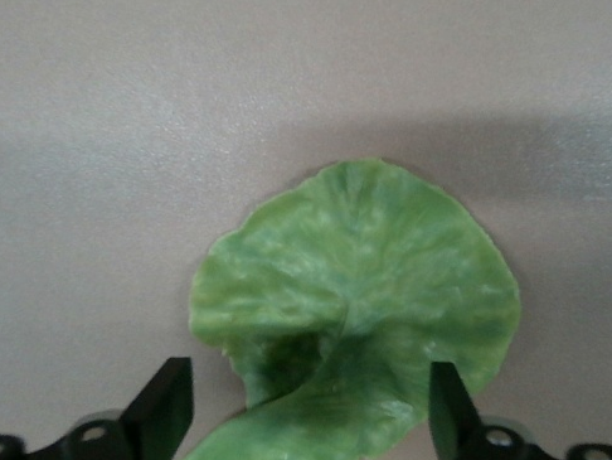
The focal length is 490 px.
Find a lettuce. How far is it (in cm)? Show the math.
Position in the image: (360, 277)
Endpoints: (241, 227), (392, 444)
Size in pixels = √((392 - 241)² + (444 - 227)²) = 264 px
Real size ≈ 10.2 cm
Depth = focal length × real size / size in pixels = 490 × 10.2 / 264 = 18.9 cm
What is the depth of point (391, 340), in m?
0.184
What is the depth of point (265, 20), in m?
0.174
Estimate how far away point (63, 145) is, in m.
0.181
